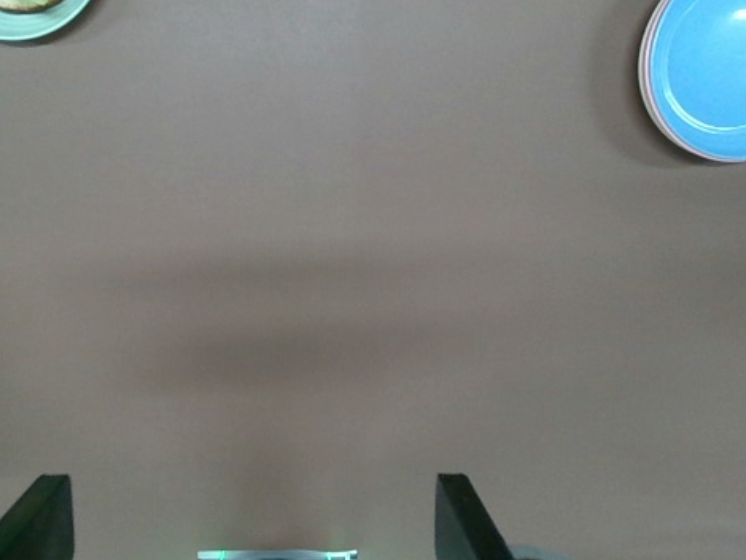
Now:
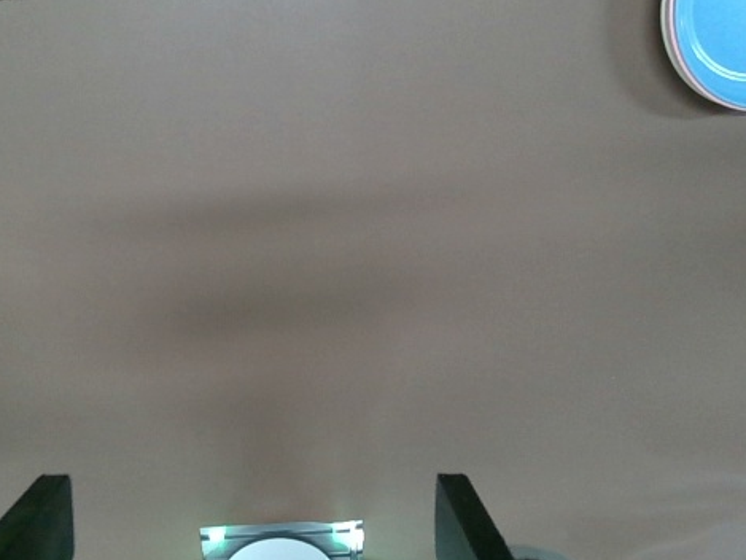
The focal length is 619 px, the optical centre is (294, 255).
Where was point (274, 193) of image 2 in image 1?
[280, 226]
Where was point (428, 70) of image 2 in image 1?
[425, 117]
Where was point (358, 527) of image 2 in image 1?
[353, 557]
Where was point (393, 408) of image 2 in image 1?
[389, 437]
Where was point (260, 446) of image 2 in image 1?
[259, 470]
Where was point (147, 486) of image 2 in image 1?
[148, 506]
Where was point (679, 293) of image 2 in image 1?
[666, 333]
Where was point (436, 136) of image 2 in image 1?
[432, 177]
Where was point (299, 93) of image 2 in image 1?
[306, 134]
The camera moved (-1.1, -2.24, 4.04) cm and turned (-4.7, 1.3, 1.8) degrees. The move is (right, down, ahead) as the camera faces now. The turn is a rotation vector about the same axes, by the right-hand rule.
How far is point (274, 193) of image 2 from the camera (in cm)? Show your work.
Match in image 1: (280, 226)
Lens distortion: small
Corrected for the turn = (280, 226) rotated by (4.7, -1.3, -1.8) degrees = (264, 175)
Disparity in y = 175 - 193 = -18 px
Pixels from centre = 175 - 255 = -80 px
Depth = (focal length * move down - pixels from centre * move ahead) / disparity = (619 * (-2.24) - (-80) * 4.04) / (-18) = (-1386.56 - (-323.2)) / (-18) = -1063.36 / (-18) = 59.1 cm
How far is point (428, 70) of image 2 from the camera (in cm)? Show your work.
Match in image 1: (425, 117)
Lens distortion: small
Corrected for the turn = (425, 117) rotated by (4.7, -1.3, -1.8) degrees = (408, 59)
Disparity in x = 408 - 428 = -20 px
Pixels from centre = 408 - 294 = 114 px
Depth = (focal length * move right - pixels from centre * move ahead) / disparity = (619 * (-1.1) - 114 * 4.04) / (-20) = (-680.9 - 460.56) / (-20) = -1141.46 / (-20) = 57.1 cm
